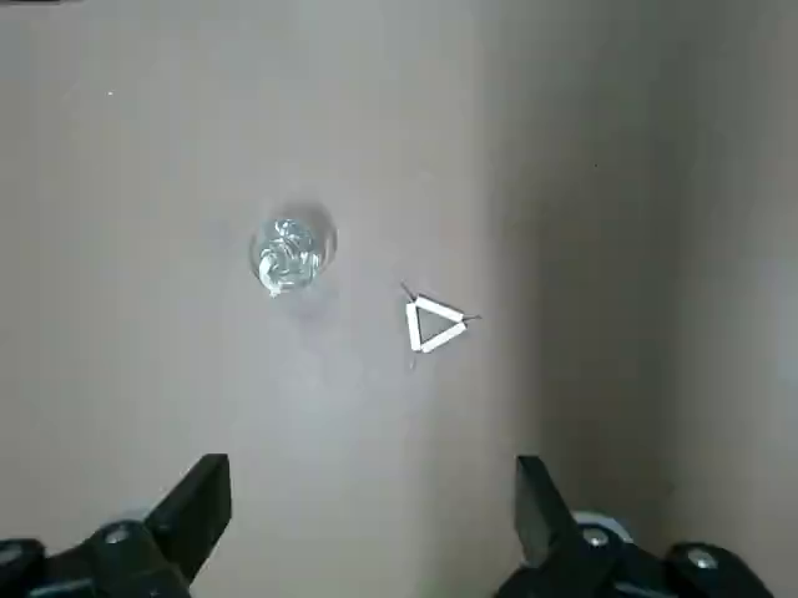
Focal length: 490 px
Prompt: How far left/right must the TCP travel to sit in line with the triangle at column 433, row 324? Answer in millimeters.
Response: right: 38 millimeters

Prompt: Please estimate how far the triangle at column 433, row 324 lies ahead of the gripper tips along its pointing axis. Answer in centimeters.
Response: 40.6 centimeters

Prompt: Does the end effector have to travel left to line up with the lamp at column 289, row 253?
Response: yes

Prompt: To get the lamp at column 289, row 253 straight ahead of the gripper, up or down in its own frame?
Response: up

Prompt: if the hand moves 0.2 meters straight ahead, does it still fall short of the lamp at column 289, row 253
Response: yes

